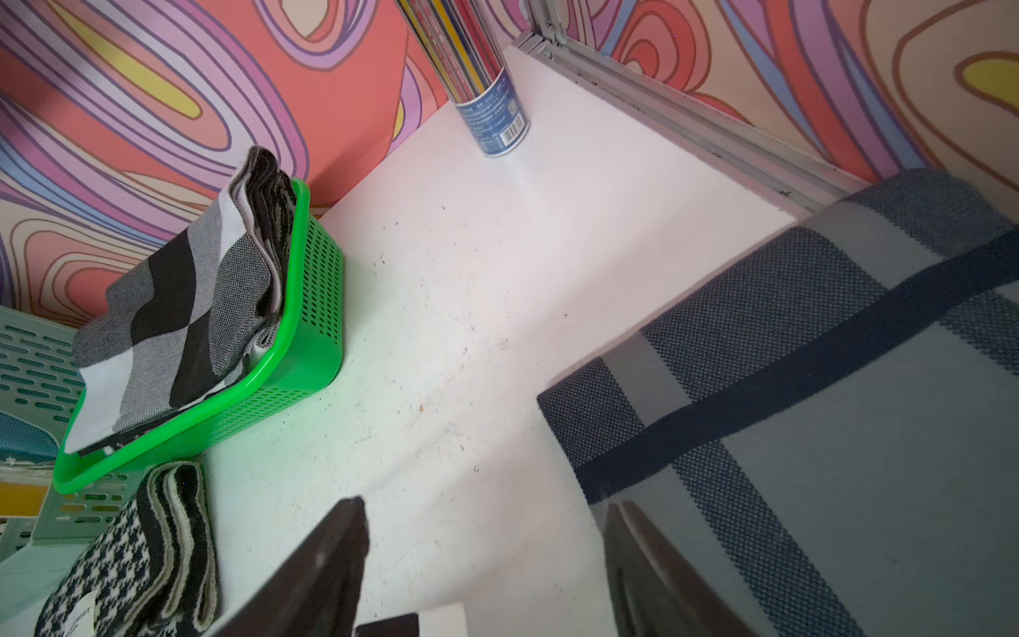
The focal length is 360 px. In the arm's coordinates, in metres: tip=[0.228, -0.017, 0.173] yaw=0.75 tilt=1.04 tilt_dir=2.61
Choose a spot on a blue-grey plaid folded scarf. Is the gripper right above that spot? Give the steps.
Blue-grey plaid folded scarf: at (828, 441)
Going straight down, the gripper lands at: (609, 530)
Offset right in the picture ≈ 0.121 m
Offset up in the picture ≈ 0.039 m
Picture right, in the arm's axes = (cos(yaw), sin(yaw)) = (cos(0.75), sin(0.75)) = (0.732, 0.682)
Picture up, in the arm's axes = (-sin(yaw), cos(yaw)) = (-0.682, 0.732)
Move = offset right × picture right + offset up × picture up = 0.121 × (0.732, 0.682) + 0.039 × (-0.682, 0.732) = (0.062, 0.111) m
Goal = tip + move = (0.228, -0.017) + (0.062, 0.111) = (0.290, 0.094) m
Distance to move = √(0.062² + 0.111²) = 0.127 m
Lined up (within 0.02 m)? 0.127 ≥ 0.02, so no
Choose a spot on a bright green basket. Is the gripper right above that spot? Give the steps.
Bright green basket: at (315, 308)
Going straight down, the gripper lands at: (609, 530)
Offset right in the picture ≈ -0.259 m
Offset up in the picture ≈ 0.184 m
Picture right, in the arm's axes = (cos(yaw), sin(yaw)) = (cos(0.75), sin(0.75)) = (0.732, 0.682)
Picture up, in the arm's axes = (-sin(yaw), cos(yaw)) = (-0.682, 0.732)
Move = offset right × picture right + offset up × picture up = -0.259 × (0.732, 0.682) + 0.184 × (-0.682, 0.732) = (-0.315, -0.042) m
Goal = tip + move = (0.228, -0.017) + (-0.315, -0.042) = (-0.087, -0.059) m
Distance to move = √((-0.315)² + (-0.042)²) = 0.318 m
Lined up (within 0.02 m)? 0.318 ≥ 0.02, so no
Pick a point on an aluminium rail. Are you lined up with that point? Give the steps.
Aluminium rail: at (690, 117)
Going straight down, the gripper lands at: (609, 530)
Offset right in the picture ≈ 0.125 m
Offset up in the picture ≈ 0.336 m
Picture right, in the arm's axes = (cos(yaw), sin(yaw)) = (cos(0.75), sin(0.75)) = (0.732, 0.682)
Picture up, in the arm's axes = (-sin(yaw), cos(yaw)) = (-0.682, 0.732)
Move = offset right × picture right + offset up × picture up = 0.125 × (0.732, 0.682) + 0.336 × (-0.682, 0.732) = (-0.138, 0.331) m
Goal = tip + move = (0.228, -0.017) + (-0.138, 0.331) = (0.090, 0.314) m
Distance to move = √((-0.138)² + 0.331²) = 0.359 m
Lined up (within 0.02 m)? 0.359 ≥ 0.02, so no
